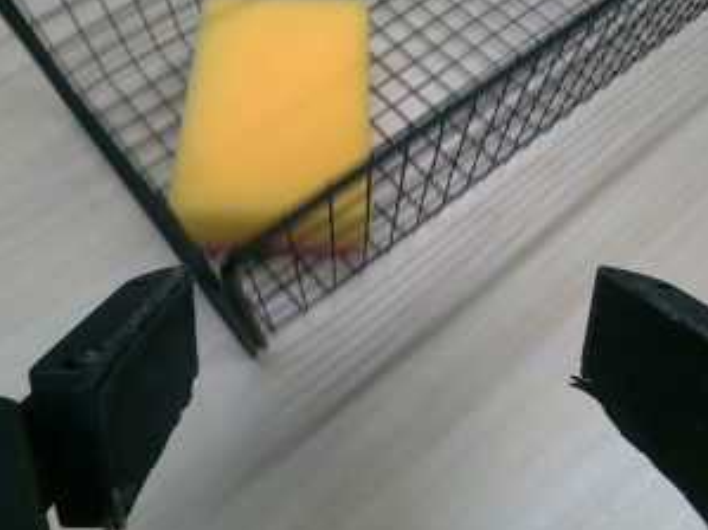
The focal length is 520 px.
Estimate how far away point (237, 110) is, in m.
0.187
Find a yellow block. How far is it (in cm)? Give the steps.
Location: (273, 133)
Edge pixels: (183, 121), (368, 121)
Size in the image = 368 - 183 = 185 px
Physical size ≈ 6.7 cm
Distance = focal length × physical size / size in the image = 520 × 6.7 / 185 = 18.8 cm
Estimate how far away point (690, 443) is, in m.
0.073
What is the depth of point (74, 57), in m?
0.241
